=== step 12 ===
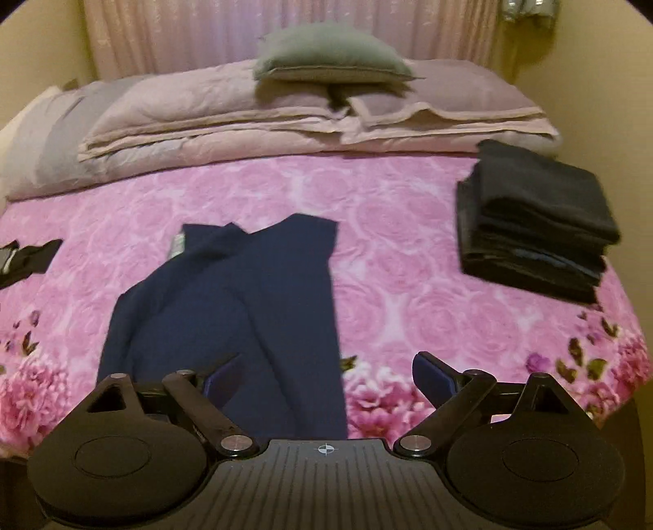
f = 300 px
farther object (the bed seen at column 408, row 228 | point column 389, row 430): The bed seen at column 408, row 228
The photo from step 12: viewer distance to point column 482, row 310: 19.5 inches
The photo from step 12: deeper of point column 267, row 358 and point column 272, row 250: Point column 272, row 250
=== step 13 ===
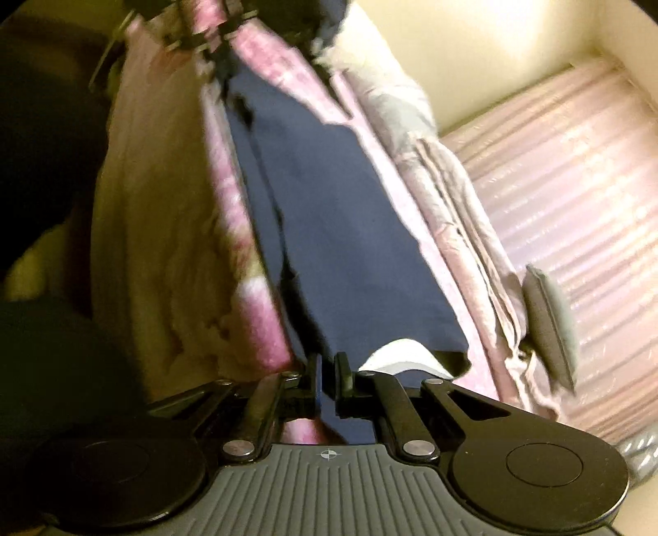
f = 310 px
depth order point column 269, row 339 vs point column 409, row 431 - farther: Point column 269, row 339
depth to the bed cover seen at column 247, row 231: 6.4 inches
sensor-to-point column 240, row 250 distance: 6.1 inches
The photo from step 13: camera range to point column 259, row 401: 3.0 inches
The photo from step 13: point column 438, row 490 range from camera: 1.8 inches
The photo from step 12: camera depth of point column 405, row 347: 17.8 inches
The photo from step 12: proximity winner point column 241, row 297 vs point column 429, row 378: Point column 429, row 378
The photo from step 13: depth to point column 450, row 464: 2.0 inches
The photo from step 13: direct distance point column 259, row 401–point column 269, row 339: 2.7 inches
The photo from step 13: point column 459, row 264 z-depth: 27.2 inches
